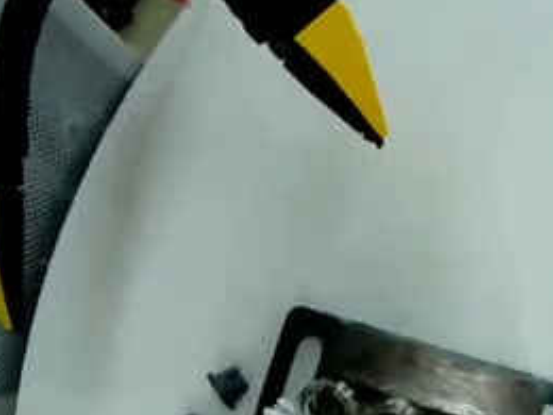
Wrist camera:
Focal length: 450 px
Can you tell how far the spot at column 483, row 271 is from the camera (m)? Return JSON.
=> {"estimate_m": 0.187}
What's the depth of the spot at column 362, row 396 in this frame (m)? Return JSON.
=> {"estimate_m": 0.144}
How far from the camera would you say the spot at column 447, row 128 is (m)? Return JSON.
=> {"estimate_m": 0.217}
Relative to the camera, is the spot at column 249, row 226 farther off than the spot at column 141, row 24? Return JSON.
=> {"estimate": false}
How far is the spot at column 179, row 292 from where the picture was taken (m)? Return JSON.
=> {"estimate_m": 0.227}
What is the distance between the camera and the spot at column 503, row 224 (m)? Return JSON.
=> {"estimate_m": 0.191}
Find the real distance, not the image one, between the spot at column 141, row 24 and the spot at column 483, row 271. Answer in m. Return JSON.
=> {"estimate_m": 1.421}
